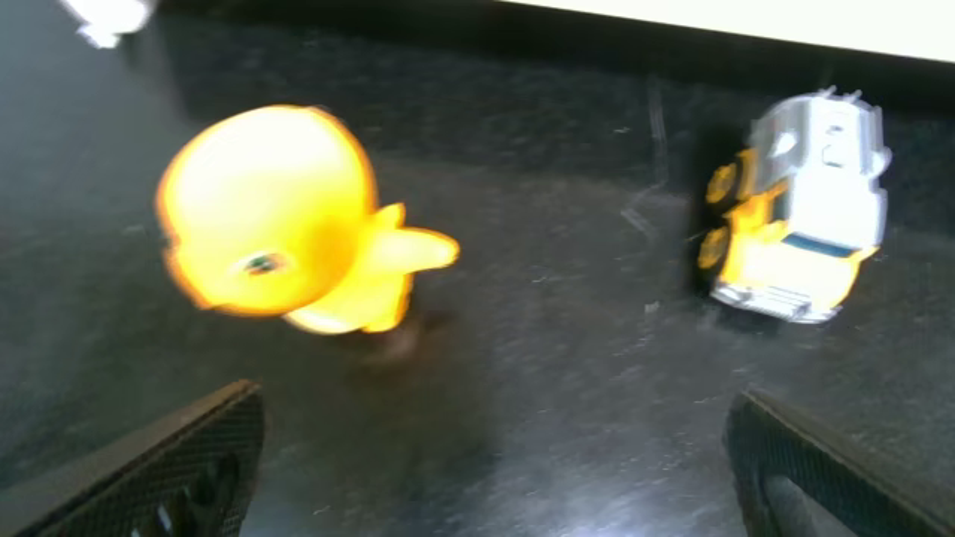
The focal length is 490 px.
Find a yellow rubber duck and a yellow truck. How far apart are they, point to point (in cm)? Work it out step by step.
Yellow rubber duck: at (260, 196), depth ≈ 14.1 cm
Yellow truck: at (797, 199), depth ≈ 22.1 cm
Offset in the image plane ≈ 21.3 cm
Depth offset = 22.1 - 14.1 = 8.0 cm
Straight-line distance = sqrt(offset in the image plane^2 + depth offset^2) = sqrt(21.3^2 + 8.0^2) = 22.8 cm
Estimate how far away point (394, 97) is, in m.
0.330
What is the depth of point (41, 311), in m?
0.274
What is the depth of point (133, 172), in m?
0.311
